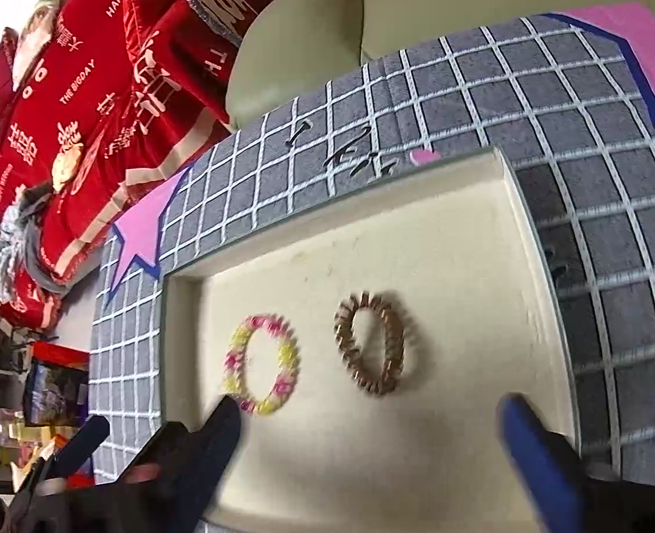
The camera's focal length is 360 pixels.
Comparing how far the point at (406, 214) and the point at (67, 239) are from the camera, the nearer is the point at (406, 214).
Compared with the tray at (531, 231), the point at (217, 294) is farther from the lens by fifteen centimetres.
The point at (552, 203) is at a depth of eighteen centimetres.
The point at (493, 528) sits fourteen centimetres from the camera.
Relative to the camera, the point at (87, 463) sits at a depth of fifty-one centimetres.
